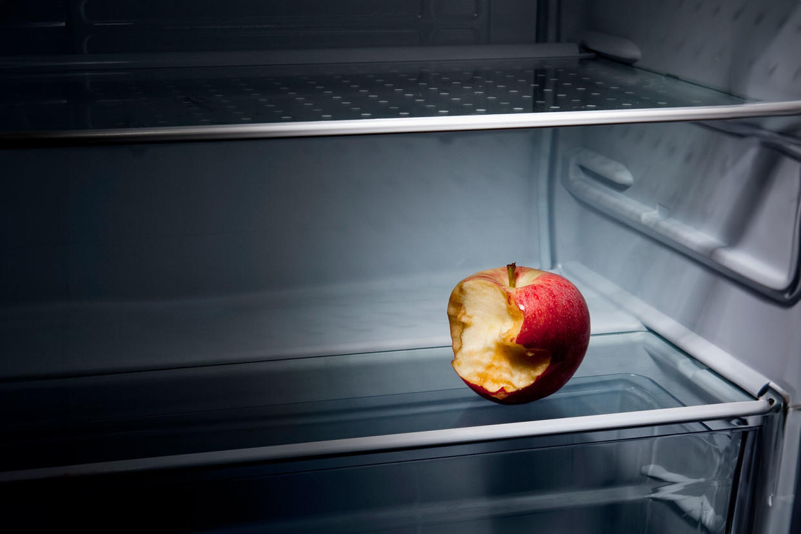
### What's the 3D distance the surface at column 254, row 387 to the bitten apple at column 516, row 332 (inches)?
6 in

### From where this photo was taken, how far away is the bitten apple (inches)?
25 in

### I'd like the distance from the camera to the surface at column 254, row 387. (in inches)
27 in

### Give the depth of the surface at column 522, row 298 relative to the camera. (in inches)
25 in

